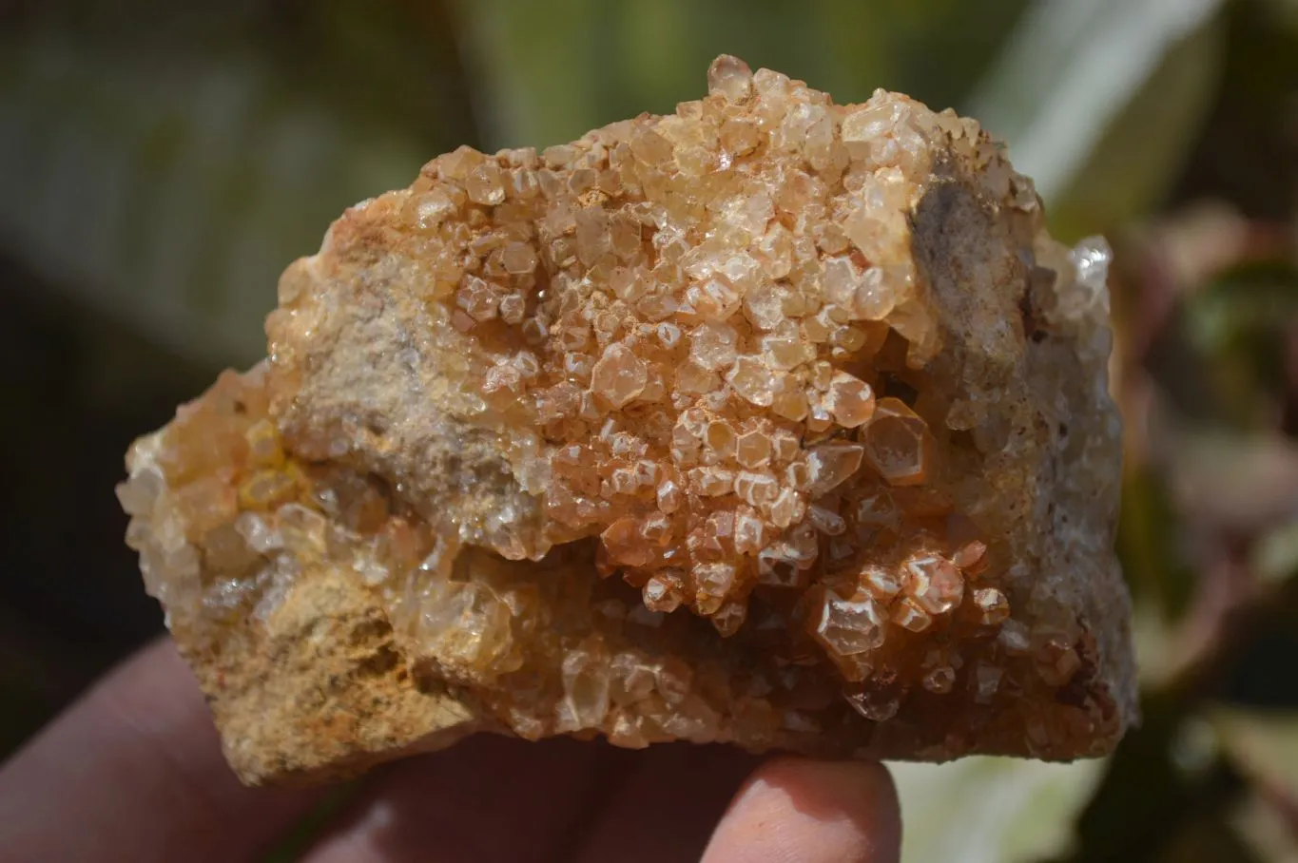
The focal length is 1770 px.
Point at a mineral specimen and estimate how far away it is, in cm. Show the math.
Location: (664, 454)
Edges: (134, 517), (1108, 400)
Apparent size = √((1108 - 134)² + (517 - 400)²) = 981 px
Real size ≈ 8.3 cm
Depth = focal length · real size / apparent size = 1770 · 8.3 / 981 = 15.0 cm
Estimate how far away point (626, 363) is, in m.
0.144
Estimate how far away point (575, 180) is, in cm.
14.9
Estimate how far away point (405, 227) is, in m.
0.150
